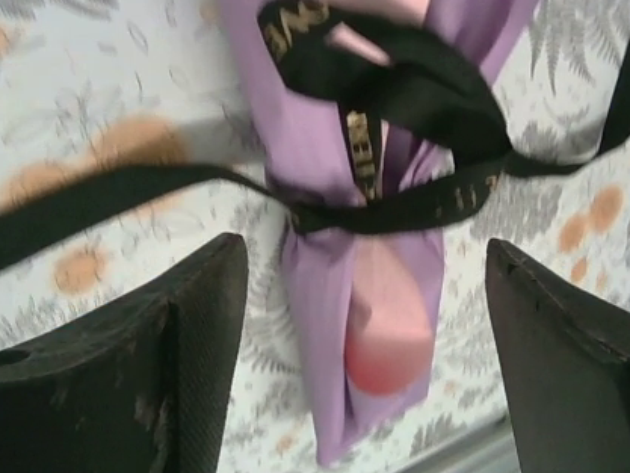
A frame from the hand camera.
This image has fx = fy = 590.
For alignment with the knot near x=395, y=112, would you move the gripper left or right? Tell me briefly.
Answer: The answer is right.
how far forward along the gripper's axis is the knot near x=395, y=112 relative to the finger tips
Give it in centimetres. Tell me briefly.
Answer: 11.4 centimetres.
